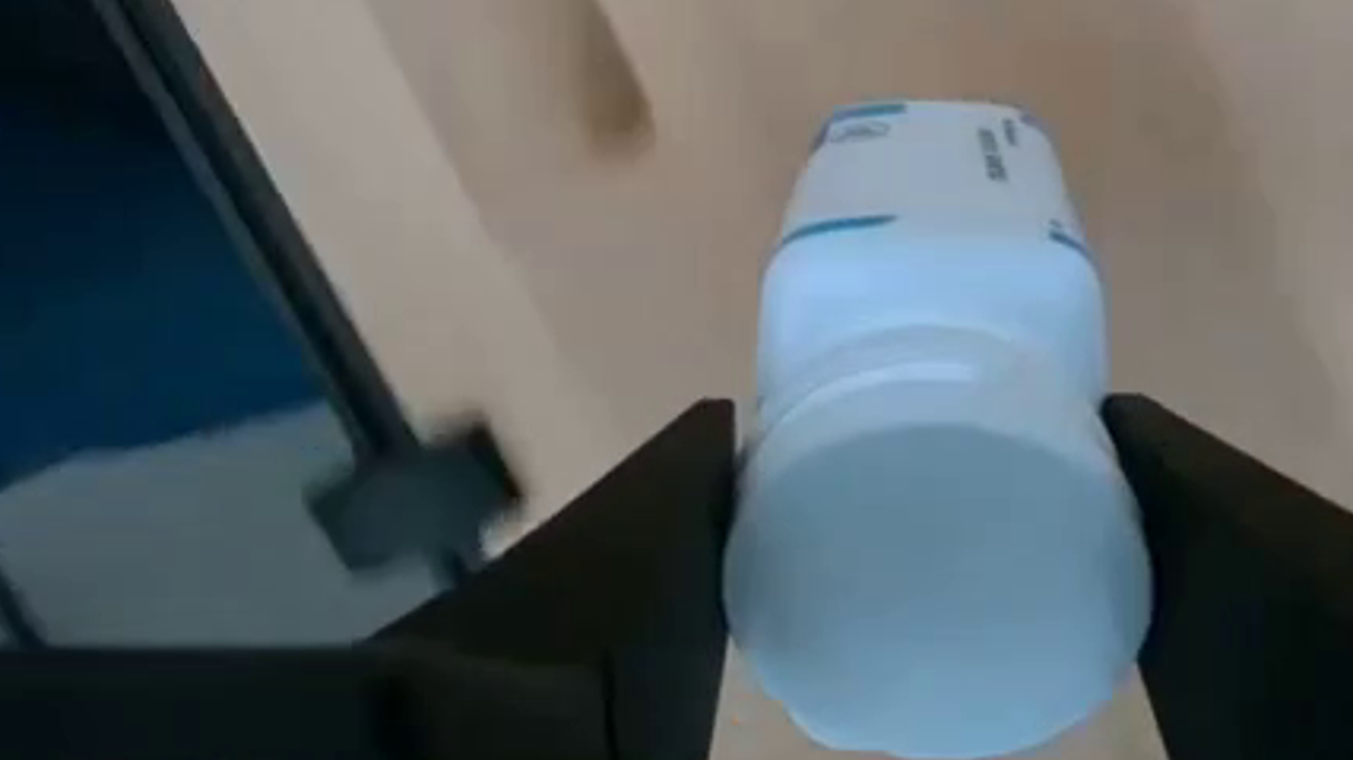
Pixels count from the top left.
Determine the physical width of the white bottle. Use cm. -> 3.0 centimeters
